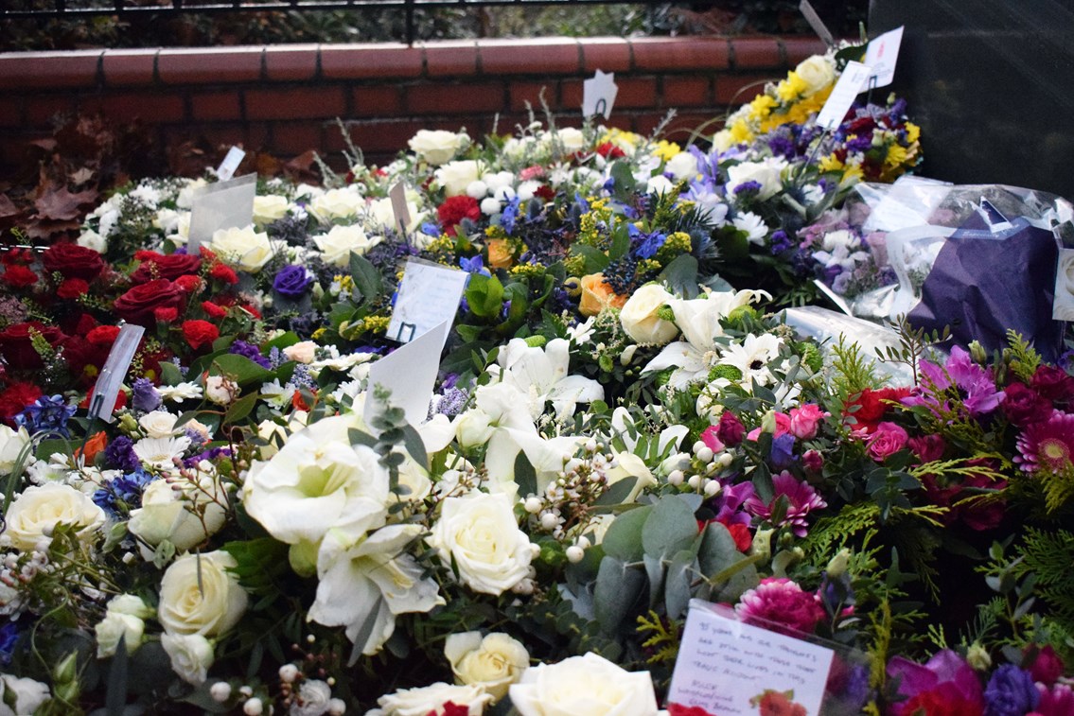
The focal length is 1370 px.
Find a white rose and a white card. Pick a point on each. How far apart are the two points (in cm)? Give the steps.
White rose: at (483, 541), depth ≈ 96.7 cm
White card: at (410, 375), depth ≈ 105.2 cm
Offset in the image plane ≈ 13.0 cm
Depth offset = 105.2 - 96.7 = 8.5 cm
Straight-line distance = sqrt(offset in the image plane^2 + depth offset^2) = sqrt(13.0^2 + 8.5^2) = 15.5 cm
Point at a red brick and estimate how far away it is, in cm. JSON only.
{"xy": [209, 64], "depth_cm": 245.4}
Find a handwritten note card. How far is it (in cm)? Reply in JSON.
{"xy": [426, 299], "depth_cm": 148.3}
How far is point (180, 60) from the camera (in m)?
2.453
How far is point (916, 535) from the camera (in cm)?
107.8
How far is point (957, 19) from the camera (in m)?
1.763
